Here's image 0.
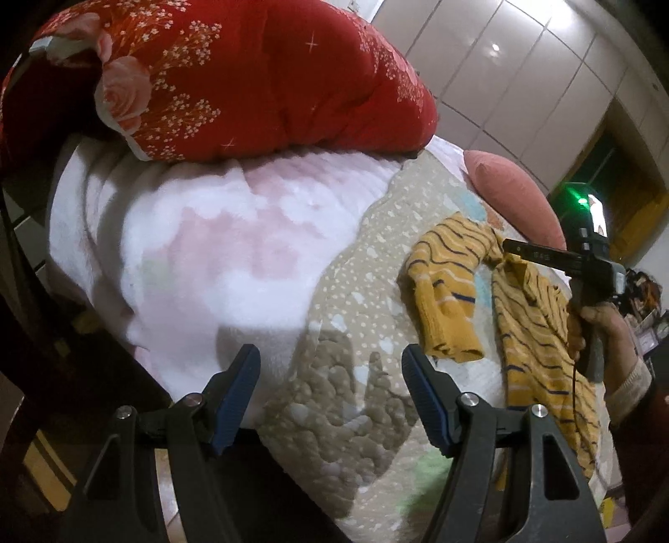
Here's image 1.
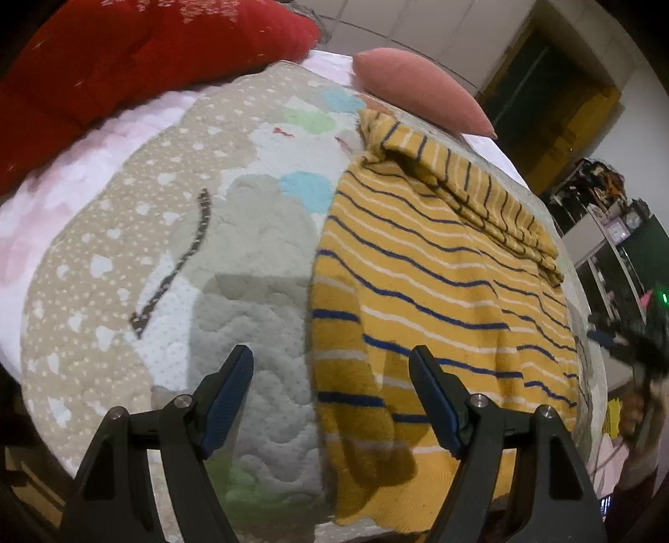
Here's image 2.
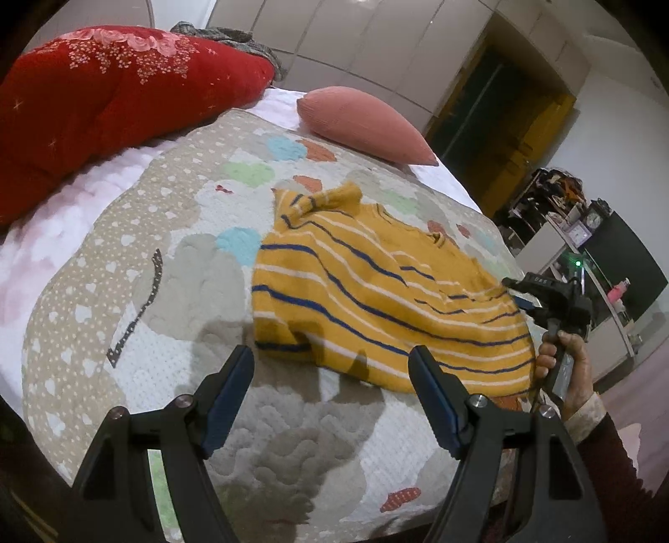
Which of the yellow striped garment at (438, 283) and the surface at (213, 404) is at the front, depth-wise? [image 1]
The surface at (213, 404) is in front.
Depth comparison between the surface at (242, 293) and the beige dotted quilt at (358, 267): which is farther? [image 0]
That's the beige dotted quilt at (358, 267).
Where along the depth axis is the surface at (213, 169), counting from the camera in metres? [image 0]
About 0.226 m.
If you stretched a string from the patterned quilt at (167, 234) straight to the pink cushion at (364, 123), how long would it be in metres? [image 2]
I'd say 0.557 m.
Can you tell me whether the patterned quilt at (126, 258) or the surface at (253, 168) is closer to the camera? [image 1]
That would be the patterned quilt at (126, 258).
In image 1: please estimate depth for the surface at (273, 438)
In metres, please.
It's 0.107 m away.
